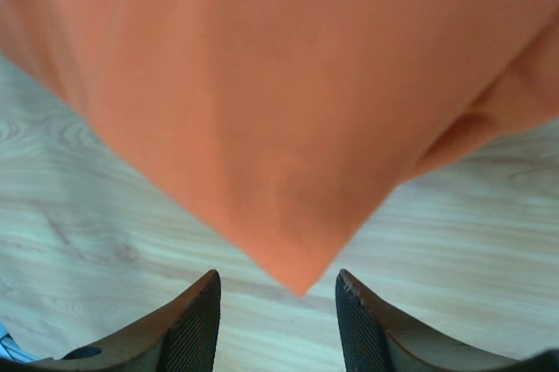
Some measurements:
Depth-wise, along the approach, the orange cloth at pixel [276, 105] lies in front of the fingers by 48 mm.
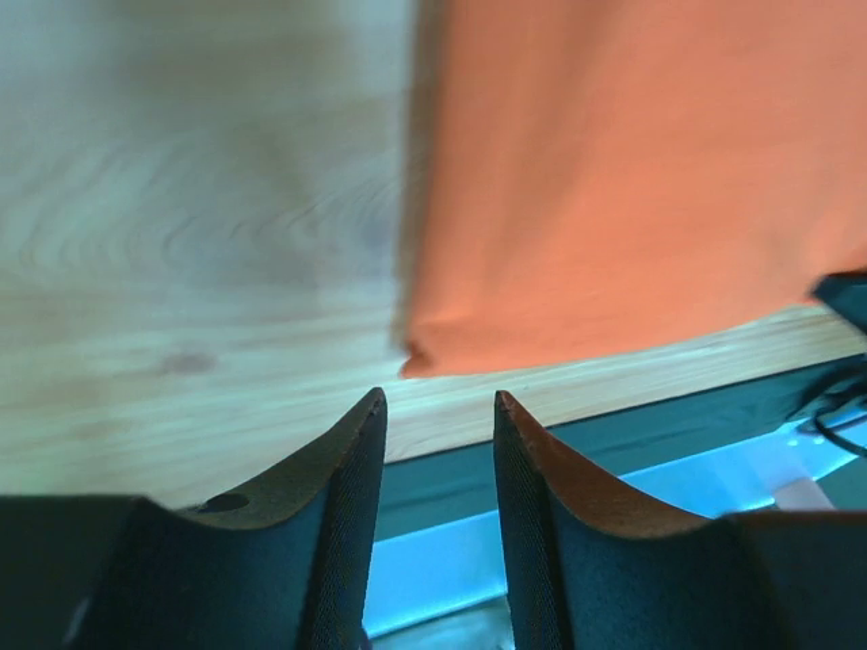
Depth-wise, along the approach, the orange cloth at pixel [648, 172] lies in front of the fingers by 56 mm.
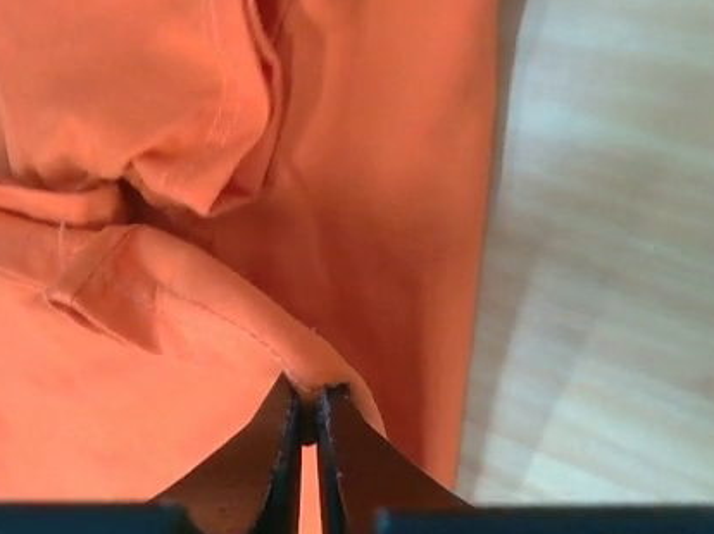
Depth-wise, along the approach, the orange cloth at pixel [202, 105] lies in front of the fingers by 69 mm.
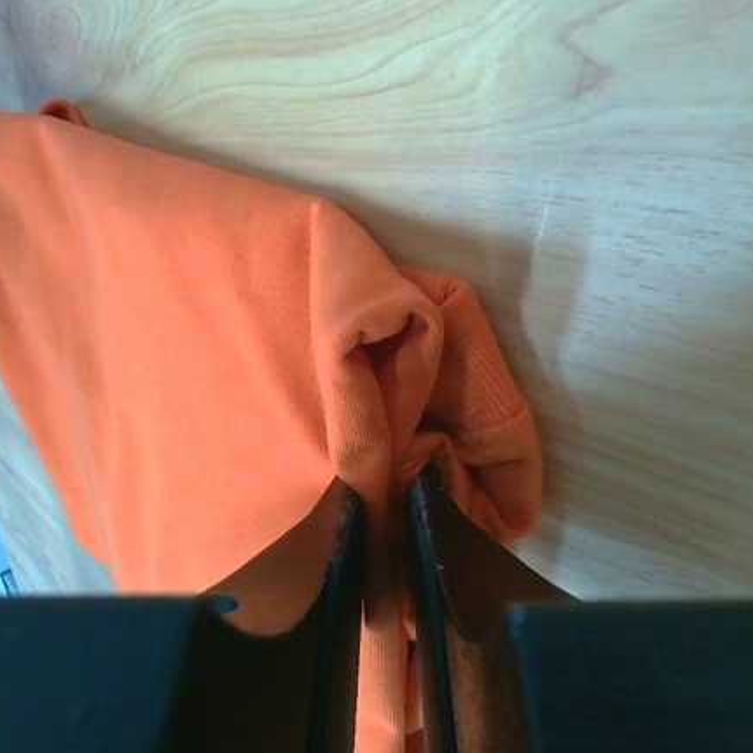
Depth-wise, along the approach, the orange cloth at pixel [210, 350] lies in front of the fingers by 33 mm.
